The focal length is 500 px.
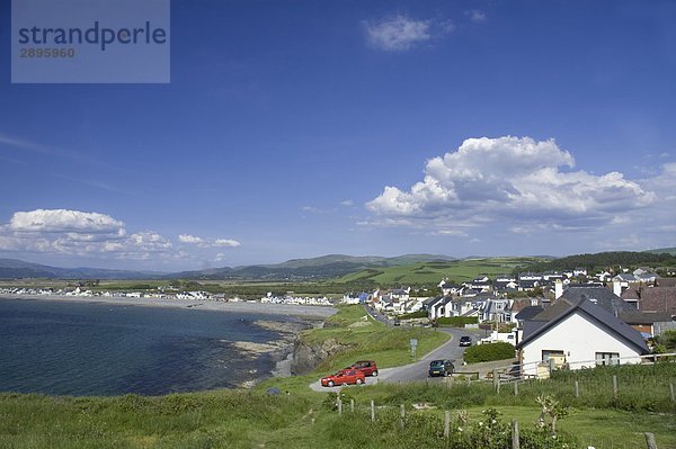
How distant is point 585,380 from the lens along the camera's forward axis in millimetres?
24609

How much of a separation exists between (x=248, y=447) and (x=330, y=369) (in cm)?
4006

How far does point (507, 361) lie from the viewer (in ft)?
146

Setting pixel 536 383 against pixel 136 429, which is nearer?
pixel 136 429

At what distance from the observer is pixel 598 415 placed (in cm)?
1897

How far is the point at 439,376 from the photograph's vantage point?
3897 centimetres

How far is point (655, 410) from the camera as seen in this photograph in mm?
19141

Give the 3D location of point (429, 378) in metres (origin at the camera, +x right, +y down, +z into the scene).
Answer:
(7.02, 11.81, 38.50)

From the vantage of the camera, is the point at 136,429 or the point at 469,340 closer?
the point at 136,429

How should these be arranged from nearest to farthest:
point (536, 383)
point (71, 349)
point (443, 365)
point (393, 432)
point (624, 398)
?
1. point (393, 432)
2. point (624, 398)
3. point (536, 383)
4. point (443, 365)
5. point (71, 349)

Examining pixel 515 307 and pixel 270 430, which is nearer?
pixel 270 430

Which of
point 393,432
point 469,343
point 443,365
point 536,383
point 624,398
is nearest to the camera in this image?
point 393,432

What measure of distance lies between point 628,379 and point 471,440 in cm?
1509

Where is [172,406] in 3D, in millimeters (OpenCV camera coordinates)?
(-7713, 8529, 23516)

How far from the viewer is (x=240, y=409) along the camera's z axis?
2416 centimetres

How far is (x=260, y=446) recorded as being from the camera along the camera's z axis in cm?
1744

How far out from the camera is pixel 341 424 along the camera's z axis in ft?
59.2

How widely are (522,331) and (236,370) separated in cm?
3765

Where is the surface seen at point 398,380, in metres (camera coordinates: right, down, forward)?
(4.59, 11.93, 38.34)

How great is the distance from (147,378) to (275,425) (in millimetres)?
39986

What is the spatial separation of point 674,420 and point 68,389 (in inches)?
2024

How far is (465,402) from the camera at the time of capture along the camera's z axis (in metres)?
24.1

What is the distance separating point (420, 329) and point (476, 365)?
2747 cm
